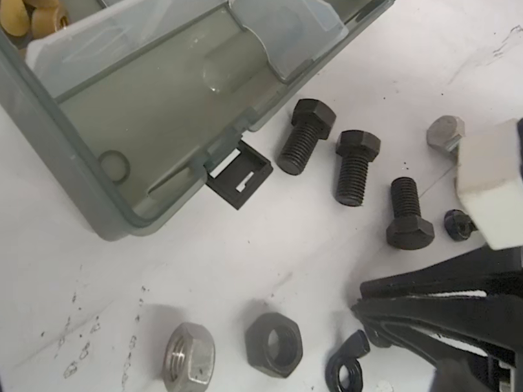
(1) Rotate the picture 270 degrees clockwise. Does the silver nut located at (190, 363) end up below or above the silver bolt located at (445, 133)?
Solution: Below
(2) Cropping away the lower part of the picture bit by bit, which of the black nut located at (272, 343) or the silver bolt located at (445, 133) is the last to remain?
Solution: The silver bolt
(3) Is it accurate to tell a viewer of this photo that the black nut located at (272, 343) sits on the right side of the silver nut located at (190, 363)?
Solution: Yes
(4) After swapping the black nut located at (272, 343) with the silver bolt located at (445, 133), is the silver bolt located at (445, 133) on the right or left side of the black nut located at (272, 343), as seen by the camera?
Solution: Left
(5) Which direction should the silver bolt located at (445, 133) be pushed, toward the camera or away from the camera, so it ends up the same distance from the lens as the black nut located at (272, 343)?
Solution: Toward the camera
